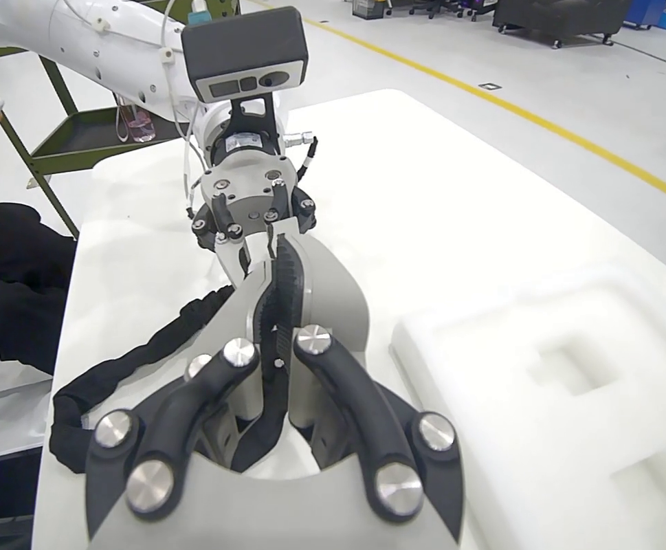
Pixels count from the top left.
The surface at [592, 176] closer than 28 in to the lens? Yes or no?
no
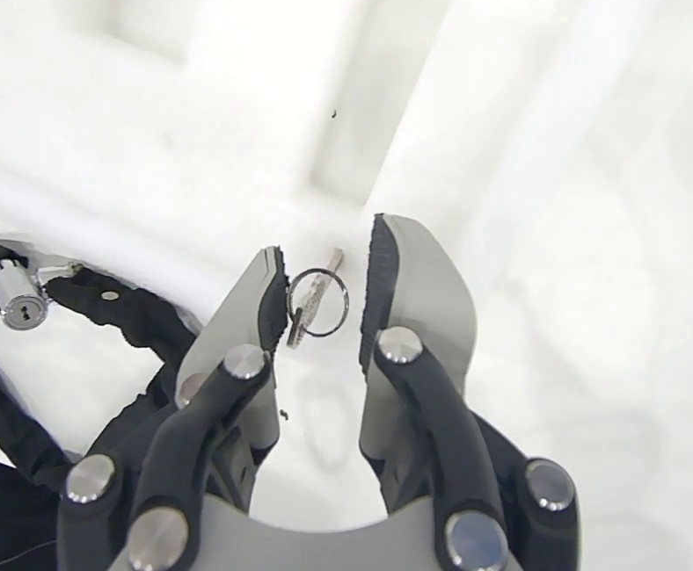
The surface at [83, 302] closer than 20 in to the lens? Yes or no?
yes
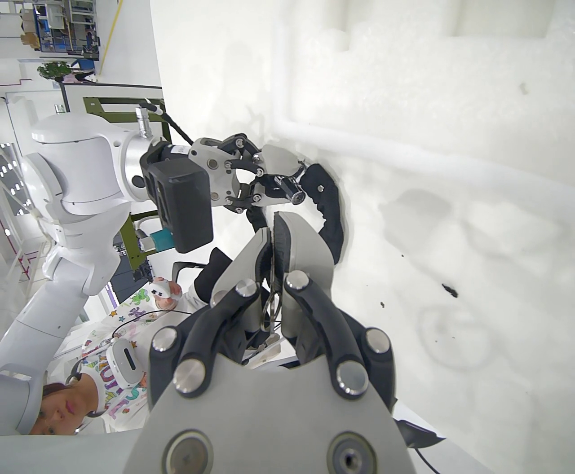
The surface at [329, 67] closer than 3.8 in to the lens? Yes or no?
no
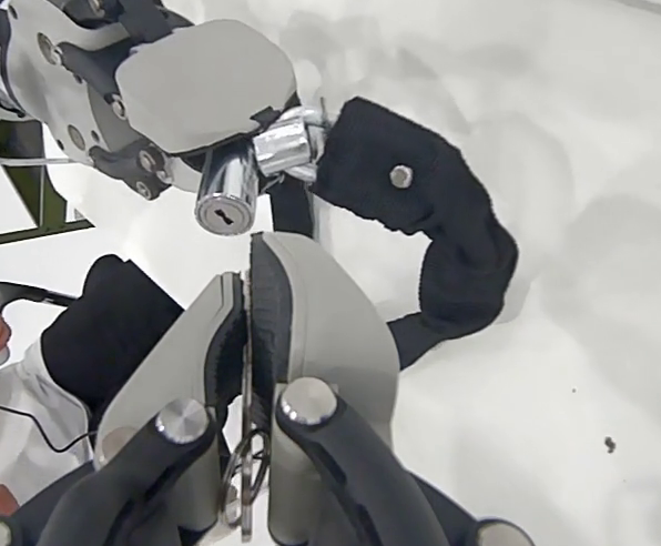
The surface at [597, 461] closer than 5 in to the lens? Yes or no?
no
